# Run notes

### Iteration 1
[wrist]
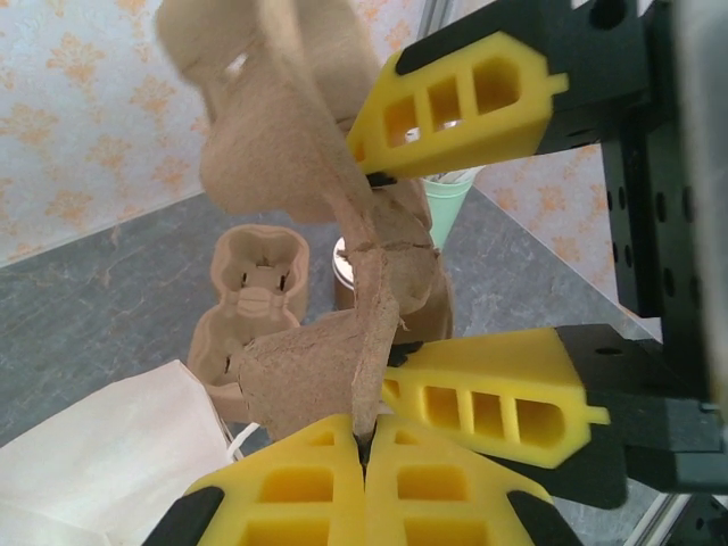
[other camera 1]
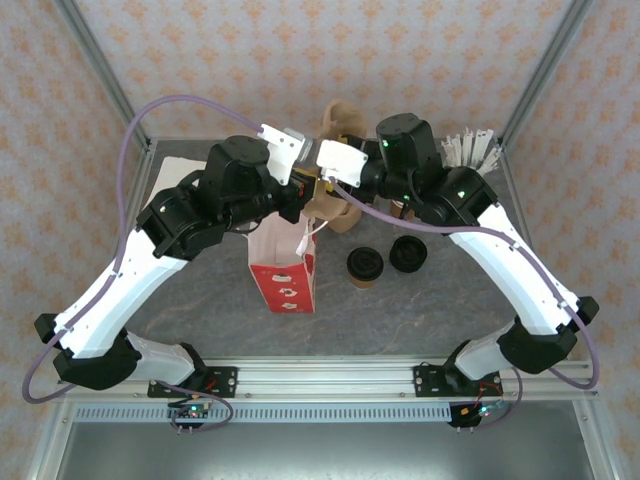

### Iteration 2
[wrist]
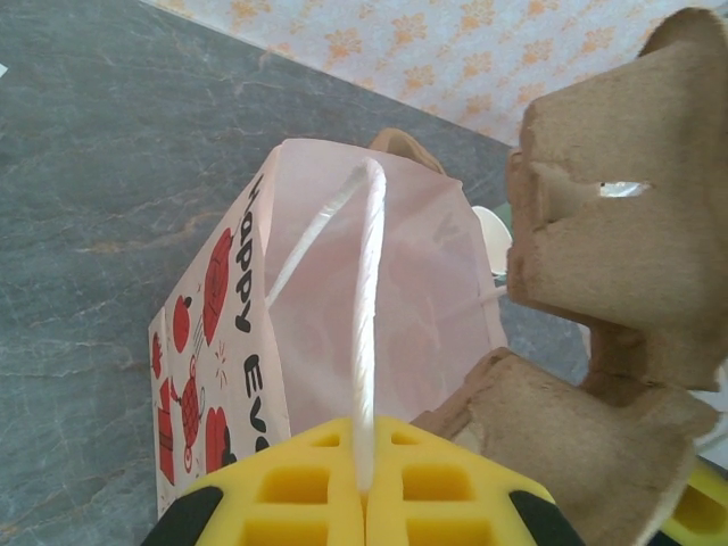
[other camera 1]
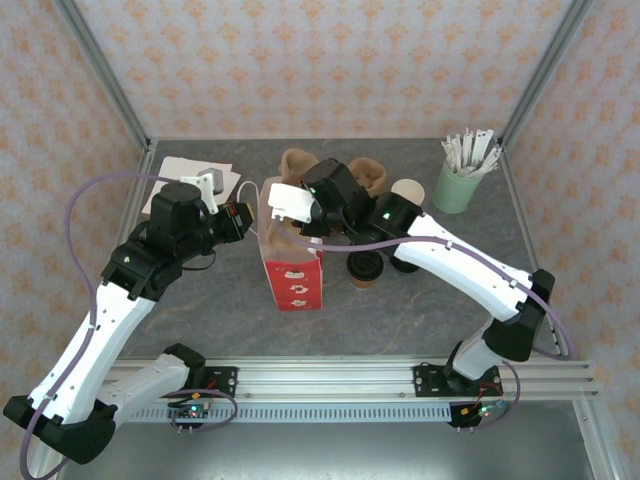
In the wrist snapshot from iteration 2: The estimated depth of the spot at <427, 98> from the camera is 0.755 meters.
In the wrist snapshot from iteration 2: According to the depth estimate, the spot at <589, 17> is 0.654 meters from the camera.
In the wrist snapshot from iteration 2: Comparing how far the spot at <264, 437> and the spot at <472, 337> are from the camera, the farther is the spot at <472, 337>.
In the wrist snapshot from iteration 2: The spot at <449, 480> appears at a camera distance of 0.070 meters.
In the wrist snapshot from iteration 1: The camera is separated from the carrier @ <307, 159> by 0.092 meters.
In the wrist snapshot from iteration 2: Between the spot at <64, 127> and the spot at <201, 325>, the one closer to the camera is the spot at <201, 325>.
